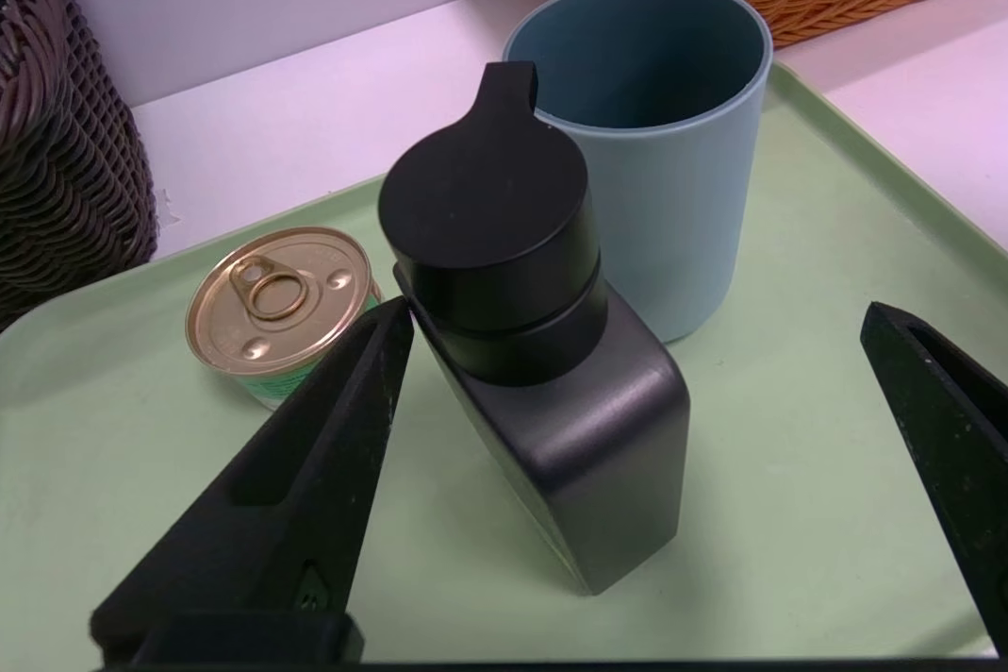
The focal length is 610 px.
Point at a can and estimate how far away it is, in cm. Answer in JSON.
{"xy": [288, 291], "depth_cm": 22.2}
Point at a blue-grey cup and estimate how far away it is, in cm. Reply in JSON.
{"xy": [652, 59], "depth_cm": 19.5}
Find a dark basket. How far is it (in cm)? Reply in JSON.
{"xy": [70, 177], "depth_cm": 23.4}
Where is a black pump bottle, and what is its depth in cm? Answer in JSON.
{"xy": [565, 378], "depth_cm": 11.0}
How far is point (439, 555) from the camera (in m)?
0.196
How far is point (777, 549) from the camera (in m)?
0.186
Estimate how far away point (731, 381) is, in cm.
22.1
